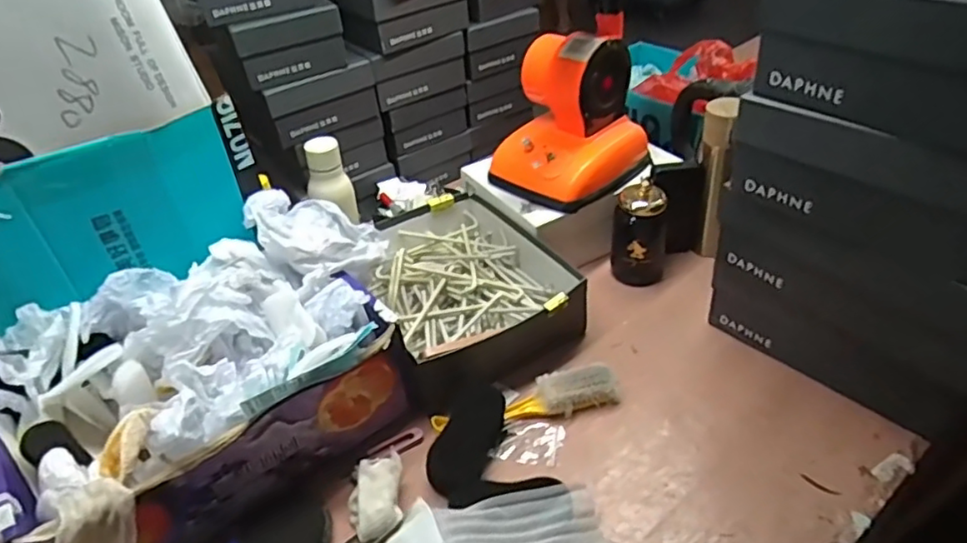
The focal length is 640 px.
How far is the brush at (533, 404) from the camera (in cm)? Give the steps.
Opposite edges: (430, 422), (617, 382)
Real size across the view ~ 23.1 cm
Size in pixels = sqrt((617 - 430)**2 + (422 - 382)**2) = 191 px
Depth = focal length * real size / size in pixels = 640 * 23.1 / 191 = 77.4 cm
